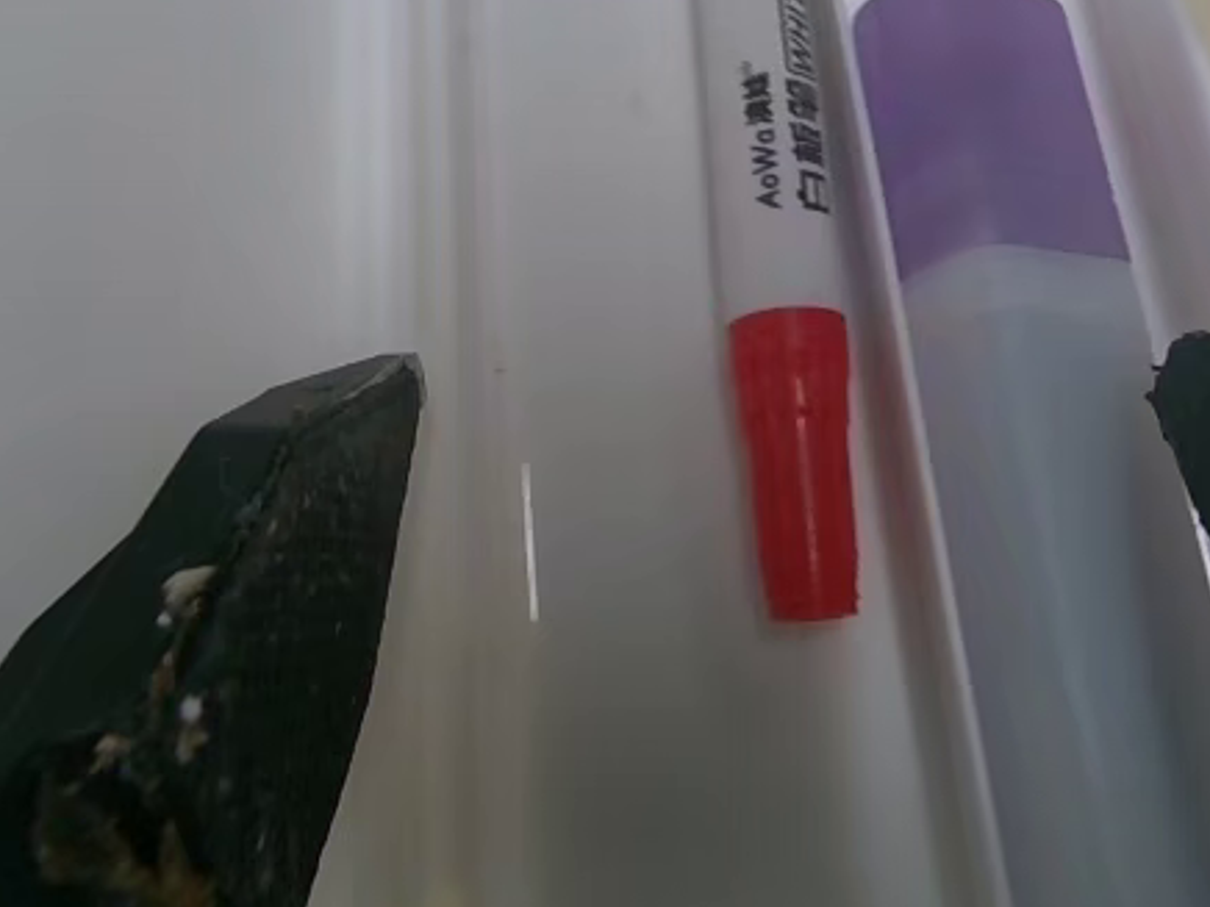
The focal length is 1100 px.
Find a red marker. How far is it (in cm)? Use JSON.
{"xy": [778, 259], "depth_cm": 11.2}
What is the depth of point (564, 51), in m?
0.136
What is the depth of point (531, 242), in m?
0.127
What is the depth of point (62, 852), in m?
0.056
